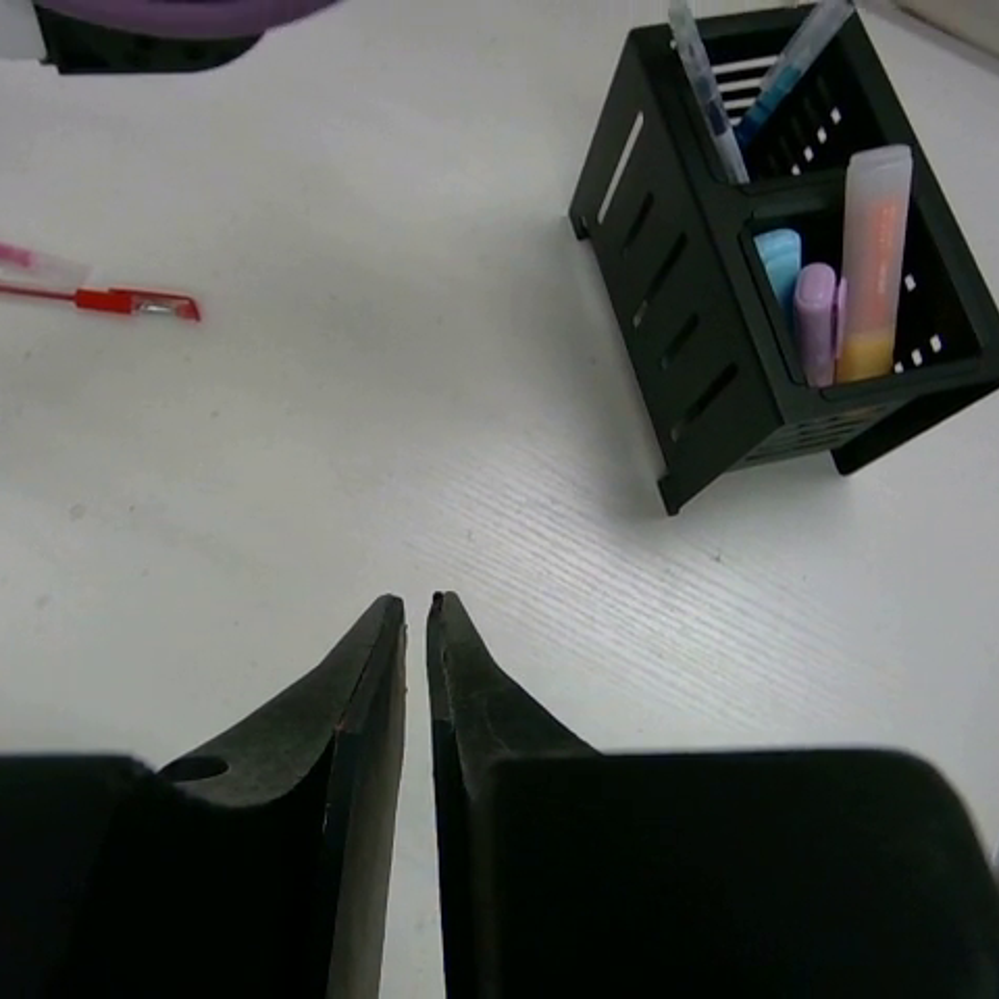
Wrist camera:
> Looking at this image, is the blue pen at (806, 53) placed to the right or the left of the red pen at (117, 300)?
Right.
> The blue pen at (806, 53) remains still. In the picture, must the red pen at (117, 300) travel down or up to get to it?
Up.
